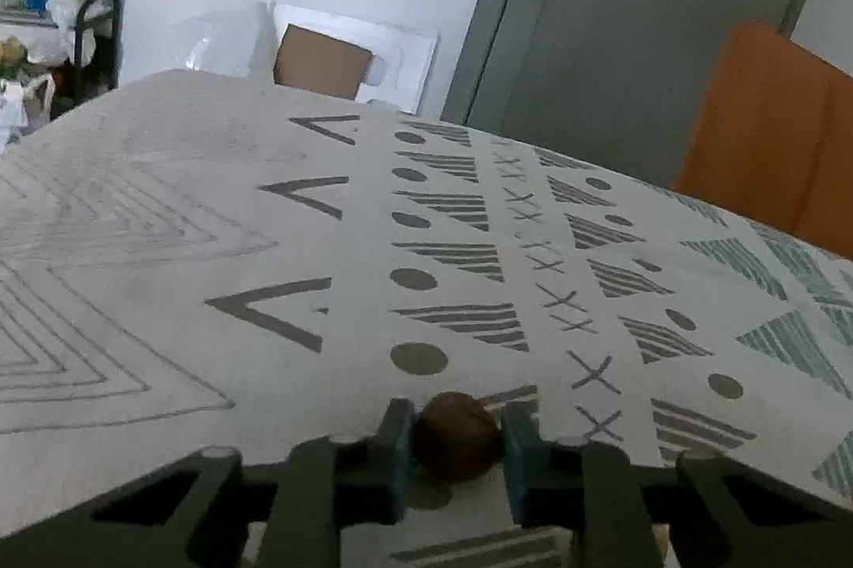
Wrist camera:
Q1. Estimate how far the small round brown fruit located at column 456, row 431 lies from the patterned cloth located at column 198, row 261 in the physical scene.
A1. It's about 12.9 centimetres.

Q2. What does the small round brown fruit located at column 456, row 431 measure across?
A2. I'd say 2.1 centimetres.

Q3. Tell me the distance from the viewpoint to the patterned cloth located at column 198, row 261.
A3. Approximately 20.6 centimetres.

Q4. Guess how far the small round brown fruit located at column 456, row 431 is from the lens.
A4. About 13.4 centimetres.

